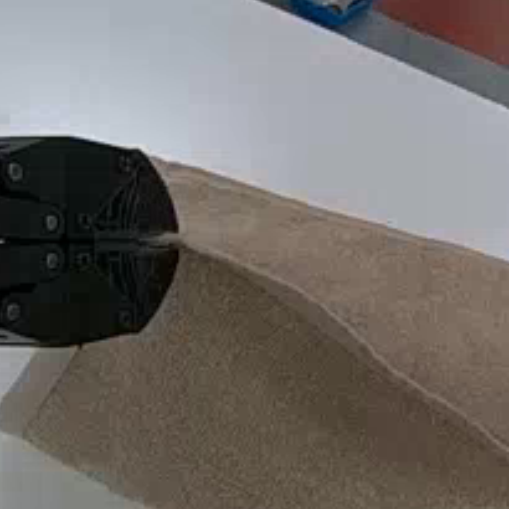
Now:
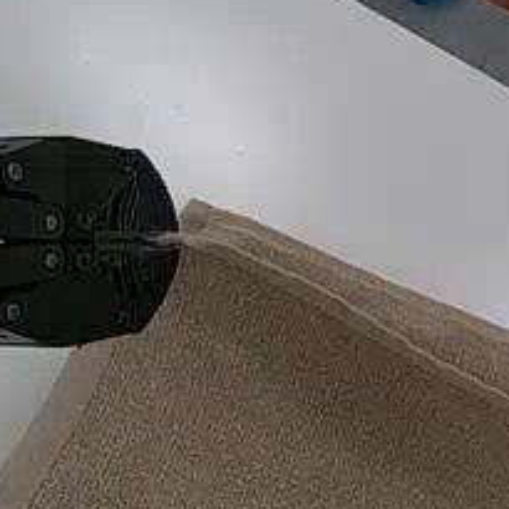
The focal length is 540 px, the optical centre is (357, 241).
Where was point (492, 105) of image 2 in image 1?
[376, 70]
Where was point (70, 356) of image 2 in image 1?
hidden
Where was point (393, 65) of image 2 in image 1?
[288, 44]
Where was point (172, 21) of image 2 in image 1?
[93, 18]
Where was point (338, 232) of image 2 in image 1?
[252, 168]
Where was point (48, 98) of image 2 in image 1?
out of view
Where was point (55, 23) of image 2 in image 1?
out of view
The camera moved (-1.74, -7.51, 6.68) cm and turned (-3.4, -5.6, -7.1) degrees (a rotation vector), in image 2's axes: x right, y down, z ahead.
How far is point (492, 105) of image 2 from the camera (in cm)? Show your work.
Same point in image 1: (376, 70)
Lens distortion: small
Corrected for the turn = (376, 70) rotated by (3.4, 5.6, 7.1) degrees = (454, 39)
Parallax in y = 39 - 105 = -66 px
Pixels from centre = 39 - 241 = -202 px
Depth = (focal length * move down - pixels from centre * move ahead) / parallax = (540 * (-7.51) - (-202) * 6.68) / (-66) = (-4055.4 - (-1349.36)) / (-66) = -2706.04 / (-66) = 41.0 cm
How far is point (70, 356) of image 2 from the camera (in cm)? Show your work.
Same point in image 1: hidden, so can't triangulate
Estimated depth ~ 24.0 cm
